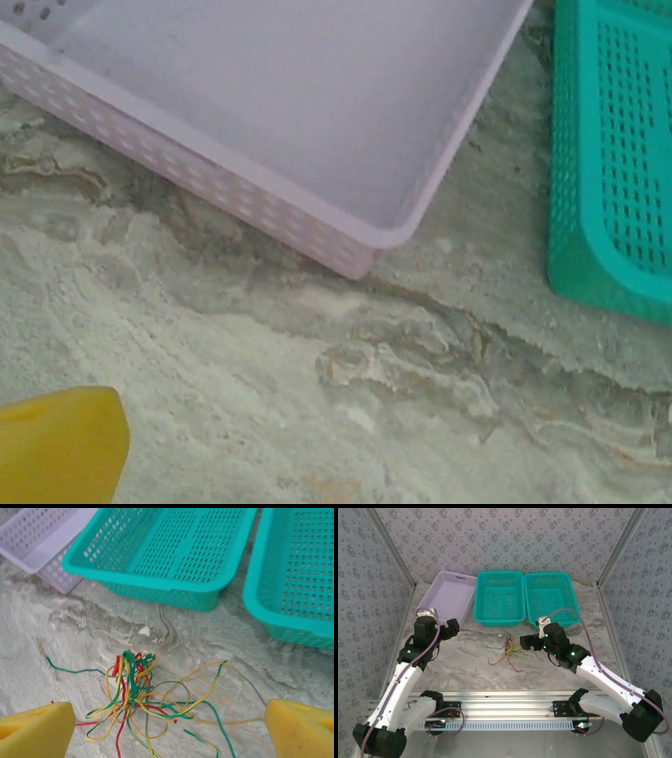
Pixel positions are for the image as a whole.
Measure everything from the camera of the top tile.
how far is the lilac basket near [267, 38] off the gripper centerline, left or right?
=> 4.0 inches to the left
What's the horizontal offset of the teal basket near [668, 141] from the tool tip in this view?
=> 7.9 inches to the right
Compute the distance along the gripper's forward axis from the finger tips to the teal basket near [668, 141].
=> Approx. 14.4 inches
Still short of the lilac basket near [267, 38] after the jaws advance 7 inches straight ahead?
=> Yes
